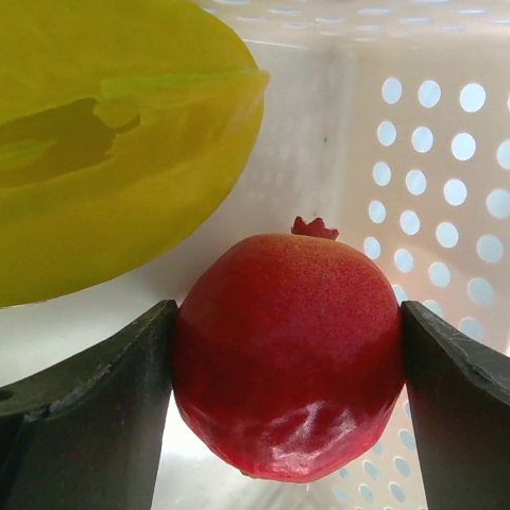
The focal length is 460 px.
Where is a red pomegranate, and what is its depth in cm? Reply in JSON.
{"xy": [287, 345], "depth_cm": 11.4}
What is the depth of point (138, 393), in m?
0.104
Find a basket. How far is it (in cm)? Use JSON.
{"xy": [425, 90], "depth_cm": 15.1}
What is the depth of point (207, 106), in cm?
9.4
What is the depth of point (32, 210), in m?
0.079
